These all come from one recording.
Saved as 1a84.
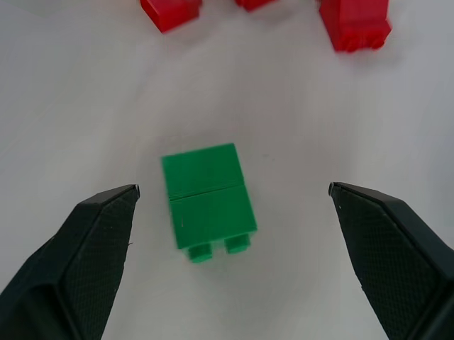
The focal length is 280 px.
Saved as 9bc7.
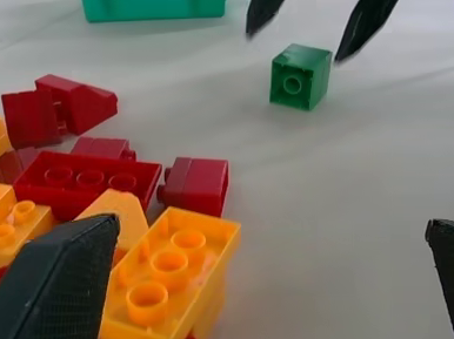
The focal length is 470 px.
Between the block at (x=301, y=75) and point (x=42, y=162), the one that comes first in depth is point (x=42, y=162).
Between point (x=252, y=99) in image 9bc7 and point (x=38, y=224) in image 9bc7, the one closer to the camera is point (x=38, y=224) in image 9bc7.
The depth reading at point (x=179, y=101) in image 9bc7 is 33 centimetres.
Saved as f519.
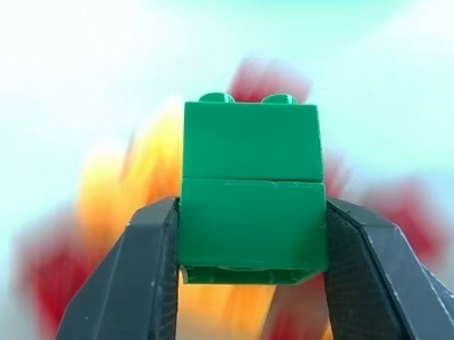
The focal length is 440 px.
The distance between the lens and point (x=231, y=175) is 10 centimetres.
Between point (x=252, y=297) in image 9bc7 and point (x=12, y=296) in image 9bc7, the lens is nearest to point (x=12, y=296) in image 9bc7.
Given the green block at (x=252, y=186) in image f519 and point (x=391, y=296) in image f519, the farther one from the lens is the green block at (x=252, y=186) in image f519.
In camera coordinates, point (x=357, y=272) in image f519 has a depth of 7 centimetres.
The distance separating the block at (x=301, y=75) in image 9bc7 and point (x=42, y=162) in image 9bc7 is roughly 17 centimetres.
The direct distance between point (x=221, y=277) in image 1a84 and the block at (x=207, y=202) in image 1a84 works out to 4 centimetres.
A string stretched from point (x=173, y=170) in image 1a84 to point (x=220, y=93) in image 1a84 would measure 7 centimetres.
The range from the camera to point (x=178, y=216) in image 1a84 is 11 centimetres.
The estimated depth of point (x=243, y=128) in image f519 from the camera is 10 centimetres.
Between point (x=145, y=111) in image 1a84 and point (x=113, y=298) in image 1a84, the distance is 11 centimetres.
